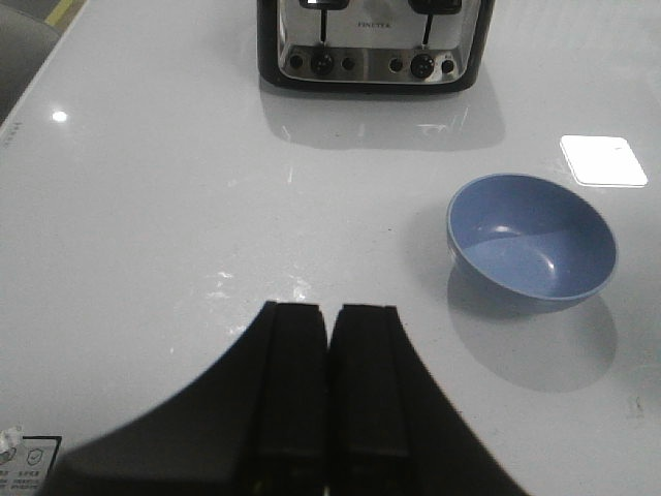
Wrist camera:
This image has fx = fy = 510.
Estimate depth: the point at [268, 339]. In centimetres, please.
9.9 cm
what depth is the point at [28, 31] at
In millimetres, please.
673 mm
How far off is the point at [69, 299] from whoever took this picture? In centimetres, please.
41.9 cm
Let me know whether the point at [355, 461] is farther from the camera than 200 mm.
no
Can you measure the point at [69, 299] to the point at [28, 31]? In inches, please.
17.6 in
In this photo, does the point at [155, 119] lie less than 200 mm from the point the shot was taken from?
no
